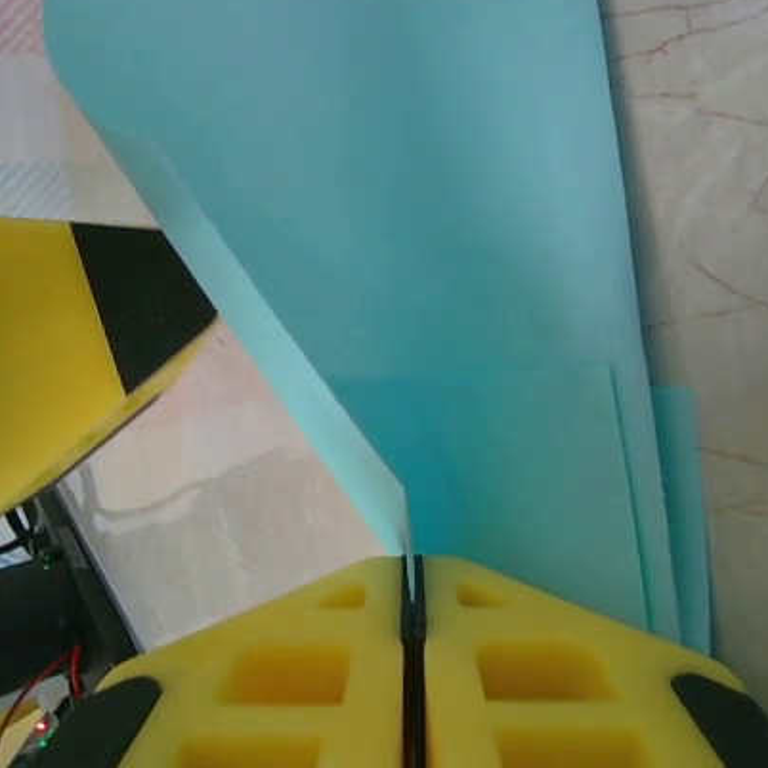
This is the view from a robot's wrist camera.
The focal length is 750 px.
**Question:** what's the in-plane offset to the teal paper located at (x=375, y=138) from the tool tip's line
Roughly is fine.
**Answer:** Left 0.00 metres, then up 0.05 metres

